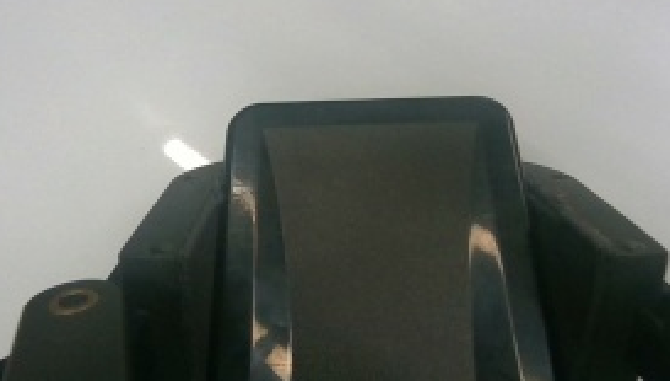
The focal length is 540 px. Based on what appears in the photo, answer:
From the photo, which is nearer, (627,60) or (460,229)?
(460,229)

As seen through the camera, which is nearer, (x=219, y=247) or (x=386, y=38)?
(x=219, y=247)

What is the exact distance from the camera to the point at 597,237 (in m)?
0.071

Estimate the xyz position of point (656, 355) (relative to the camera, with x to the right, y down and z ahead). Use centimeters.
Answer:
(4.1, 2.1, 6.8)

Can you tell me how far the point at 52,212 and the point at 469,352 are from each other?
9.7 cm

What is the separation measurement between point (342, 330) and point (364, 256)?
0.012 meters

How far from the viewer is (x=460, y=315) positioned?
0.247 feet

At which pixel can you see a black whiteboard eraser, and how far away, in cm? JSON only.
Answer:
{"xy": [376, 283], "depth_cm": 7.8}

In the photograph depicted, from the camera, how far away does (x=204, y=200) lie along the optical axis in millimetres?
85

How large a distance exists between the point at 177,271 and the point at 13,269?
0.069 m

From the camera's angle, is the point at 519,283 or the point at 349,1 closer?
the point at 519,283

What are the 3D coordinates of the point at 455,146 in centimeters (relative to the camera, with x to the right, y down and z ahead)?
(2.0, -0.7, 8.9)

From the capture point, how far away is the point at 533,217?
0.085 m

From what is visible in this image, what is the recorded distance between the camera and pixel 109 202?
0.397 ft

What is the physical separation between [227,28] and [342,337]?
100 millimetres

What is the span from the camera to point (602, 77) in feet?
0.441

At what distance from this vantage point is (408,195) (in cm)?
8.5

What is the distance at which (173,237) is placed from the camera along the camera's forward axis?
0.239ft
